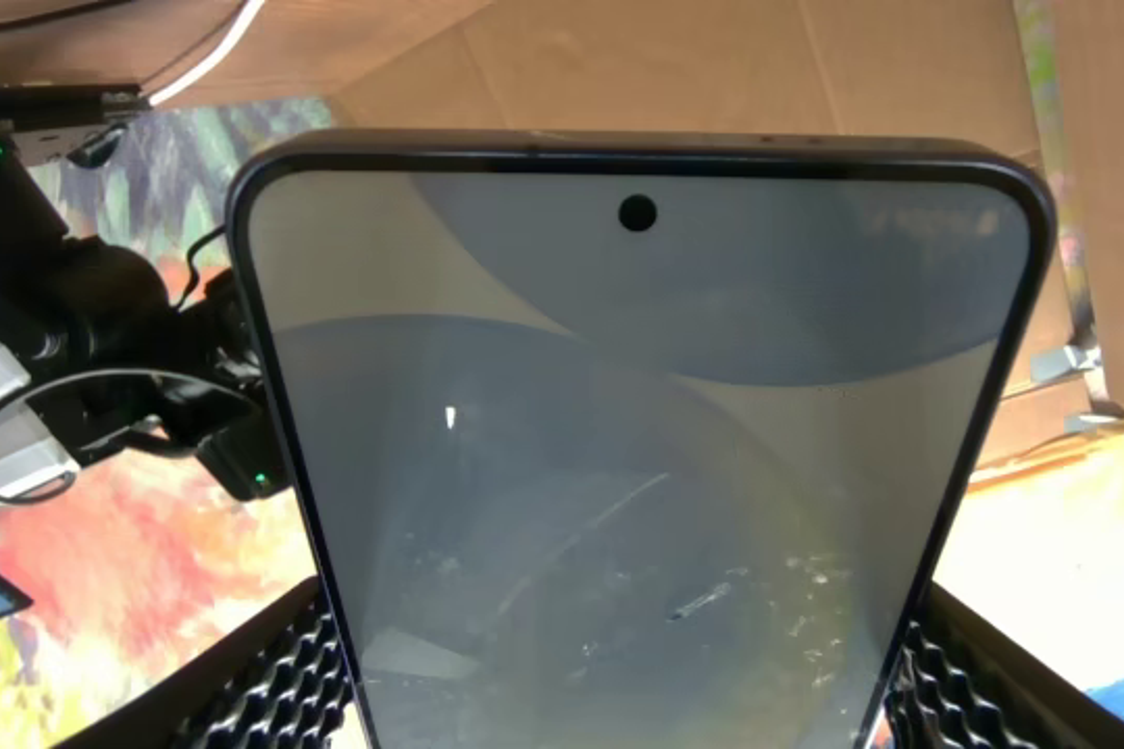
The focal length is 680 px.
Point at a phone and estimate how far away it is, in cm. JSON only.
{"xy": [635, 346], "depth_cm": 6.9}
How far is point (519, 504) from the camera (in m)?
0.08
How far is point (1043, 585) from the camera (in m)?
1.07
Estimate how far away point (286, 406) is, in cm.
7.3
